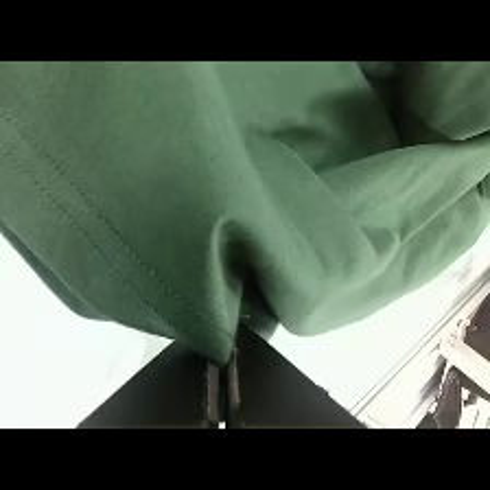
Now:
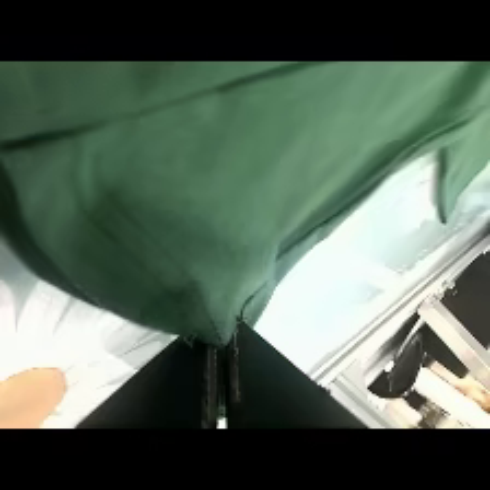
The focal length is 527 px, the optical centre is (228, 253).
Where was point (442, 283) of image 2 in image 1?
[458, 322]
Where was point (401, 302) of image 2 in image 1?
[421, 346]
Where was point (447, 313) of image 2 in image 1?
[470, 352]
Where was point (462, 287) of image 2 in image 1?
[482, 322]
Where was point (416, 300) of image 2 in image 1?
[434, 341]
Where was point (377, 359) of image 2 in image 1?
[419, 402]
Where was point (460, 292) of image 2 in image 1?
[480, 327]
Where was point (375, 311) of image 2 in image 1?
[393, 357]
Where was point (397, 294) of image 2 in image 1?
[412, 339]
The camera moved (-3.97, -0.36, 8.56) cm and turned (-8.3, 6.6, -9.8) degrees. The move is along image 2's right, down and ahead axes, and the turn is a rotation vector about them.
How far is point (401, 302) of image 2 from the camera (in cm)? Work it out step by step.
Match in image 1: (421, 346)
Lens distortion: small
With the camera's turn undone = (421, 346) rotated by (8.3, -6.6, 9.8) degrees = (341, 292)
Shift in x = 341 - 401 = -60 px
Pixels from centre = 341 - 228 = 113 px
Depth = (focal length · move right - pixels from centre · move ahead) / shift = (527 · (-3.97) - 113 · 8.56) / (-60) = (-2092.19 - 967.28) / (-60) = -3059.47 / (-60) = 51.0 cm
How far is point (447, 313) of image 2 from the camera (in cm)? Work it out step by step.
Match in image 1: (470, 352)
Lens distortion: small
With the camera's turn undone = (470, 352) rotated by (8.3, -6.6, 9.8) degrees = (383, 304)
Shift in x = 383 - 447 = -64 px
Pixels from centre = 383 - 228 = 155 px
Depth = (focal length · move right - pixels from centre · move ahead) / shift = (527 · (-3.97) - 155 · 8.56) / (-64) = (-2092.19 - 1326.8) / (-64) = -3418.99 / (-64) = 53.4 cm
